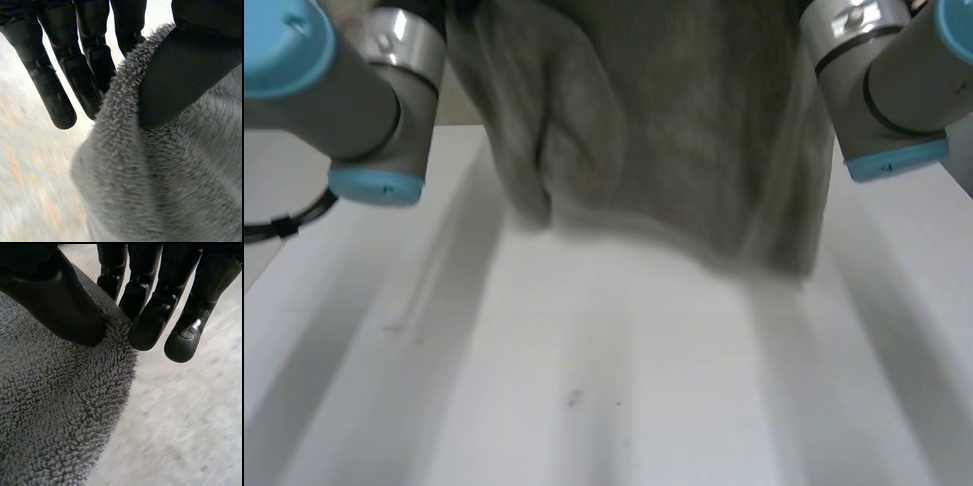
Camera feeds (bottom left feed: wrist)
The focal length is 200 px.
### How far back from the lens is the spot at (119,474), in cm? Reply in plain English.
In camera coordinates, the spot at (119,474) has a depth of 44.7 cm.

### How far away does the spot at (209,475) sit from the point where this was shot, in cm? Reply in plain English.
The spot at (209,475) appears at a camera distance of 46.5 cm.

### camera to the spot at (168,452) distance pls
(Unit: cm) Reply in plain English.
The distance between the lens and the spot at (168,452) is 48.2 cm.

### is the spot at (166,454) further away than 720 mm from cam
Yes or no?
No.

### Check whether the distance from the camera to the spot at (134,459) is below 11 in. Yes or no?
No.

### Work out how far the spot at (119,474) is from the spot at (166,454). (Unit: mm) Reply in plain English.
The straight-line distance between the spot at (119,474) and the spot at (166,454) is 119 mm.

